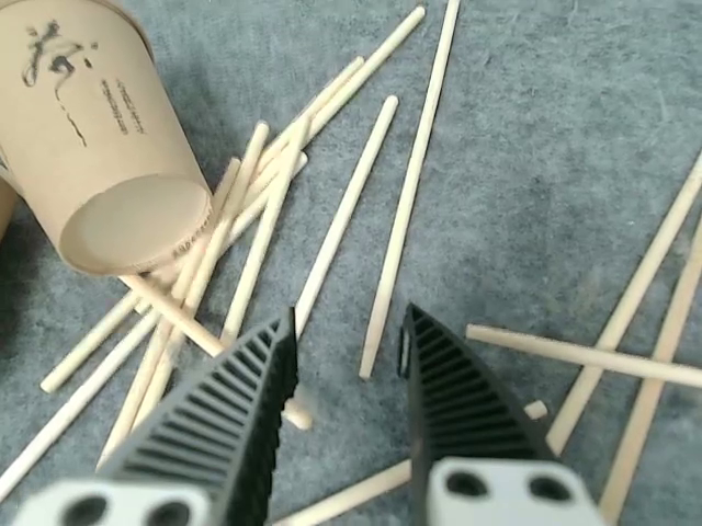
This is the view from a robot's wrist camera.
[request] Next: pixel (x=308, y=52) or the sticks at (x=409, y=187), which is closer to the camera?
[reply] The sticks at (x=409, y=187).
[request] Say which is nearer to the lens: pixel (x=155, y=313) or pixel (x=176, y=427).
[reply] Pixel (x=176, y=427).
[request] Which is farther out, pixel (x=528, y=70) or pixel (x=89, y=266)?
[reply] Pixel (x=528, y=70).
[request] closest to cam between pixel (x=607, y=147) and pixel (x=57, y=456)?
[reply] Pixel (x=57, y=456).
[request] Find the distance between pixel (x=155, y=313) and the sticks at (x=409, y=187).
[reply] Around 4.4 inches.
